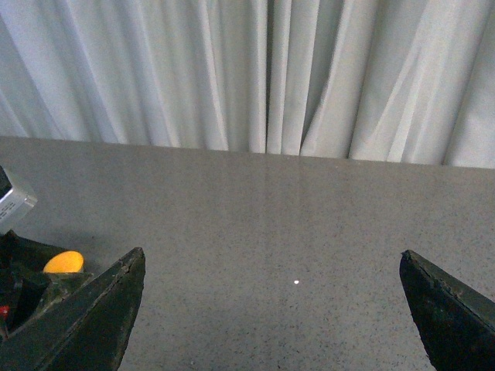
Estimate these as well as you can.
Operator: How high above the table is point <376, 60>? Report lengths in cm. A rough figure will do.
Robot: 20
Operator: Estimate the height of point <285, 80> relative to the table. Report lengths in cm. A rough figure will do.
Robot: 17
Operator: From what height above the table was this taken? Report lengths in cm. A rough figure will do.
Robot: 30
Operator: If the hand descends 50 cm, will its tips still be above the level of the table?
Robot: no
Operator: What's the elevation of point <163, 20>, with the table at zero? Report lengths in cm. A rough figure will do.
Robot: 27
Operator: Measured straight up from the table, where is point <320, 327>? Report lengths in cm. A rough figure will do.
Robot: 0
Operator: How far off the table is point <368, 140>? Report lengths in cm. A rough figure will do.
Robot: 6
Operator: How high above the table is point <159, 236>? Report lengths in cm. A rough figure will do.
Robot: 0
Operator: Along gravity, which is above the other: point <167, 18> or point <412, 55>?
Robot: point <167, 18>
